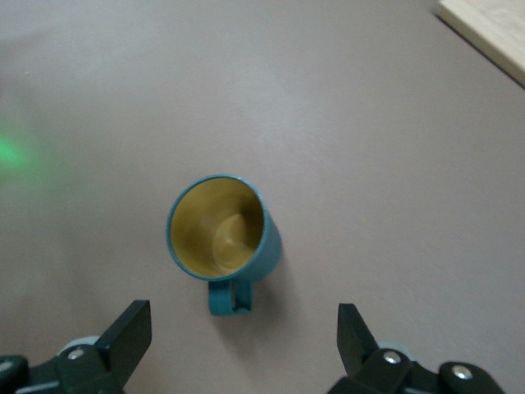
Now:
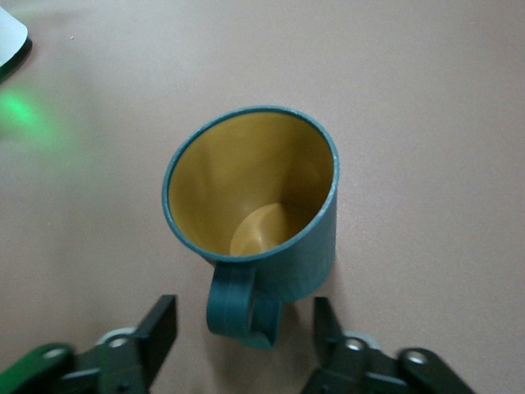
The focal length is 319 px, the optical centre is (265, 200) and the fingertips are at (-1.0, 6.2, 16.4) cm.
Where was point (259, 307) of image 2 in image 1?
[237, 289]
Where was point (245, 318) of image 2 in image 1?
[231, 306]
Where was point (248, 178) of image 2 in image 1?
[215, 207]
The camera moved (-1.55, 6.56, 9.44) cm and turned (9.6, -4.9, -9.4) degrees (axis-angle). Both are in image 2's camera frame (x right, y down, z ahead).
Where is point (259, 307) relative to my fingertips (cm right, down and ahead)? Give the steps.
Match in image 1: (237, 289)
Lens distortion: small
Corrected for the turn = (237, 289) rotated by (-9.6, 4.9, 9.4) degrees = (244, 345)
Disparity in y = 345 - 307 = 38 px
Pixels from centre = 345 - 200 = 145 px
Depth = (focal length × move down - pixels from centre × move ahead) / disparity = (319 × 6.56 - 145 × 9.44) / 38 = (2092.64 - 1368.8) / 38 = 723.84 / 38 = 19.0 cm
Right of the camera = (x - centre x) × depth / focal length = (259 - 265) × 19.0 / 319 = -0.4 cm
Down from the camera = (y - centre y) × depth / focal length = (307 - 200) × 19.0 / 319 = 6.4 cm
From the fingertips = (right, down, depth) - fingertips = (-0.4, 6.4, 19.0) - (-1.0, 6.2, 16.4) = (0.6, 0.2, 2.6) cm
If I closed now, would that point be between the fingertips? no
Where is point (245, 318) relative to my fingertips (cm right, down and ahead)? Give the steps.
Match in image 1: (231, 306)
Lens distortion: small
Corrected for the turn = (231, 306) rotated by (-9.6, 4.9, 9.4) degrees = (234, 363)
Disparity in y = 363 - 318 = 45 px
Pixels from centre = 363 - 200 = 163 px
Depth = (focal length × move down - pixels from centre × move ahead) / disparity = (319 × 6.56 - 163 × 9.44) / 45 = (2092.64 - 1538.72) / 45 = 553.92 / 45 = 12.3 cm
Right of the camera = (x - centre x) × depth / focal length = (245 - 265) × 12.3 / 319 = -0.8 cm
Down from the camera = (y - centre y) × depth / focal length = (318 - 200) × 12.3 / 319 = 4.5 cm
From the fingertips = (right, down, depth) - fingertips = (-0.8, 4.5, 12.3) - (-1.0, 6.2, 16.4) = (0.2, -1.7, -4.1) cm
If I closed now, would that point be between the fingertips? no
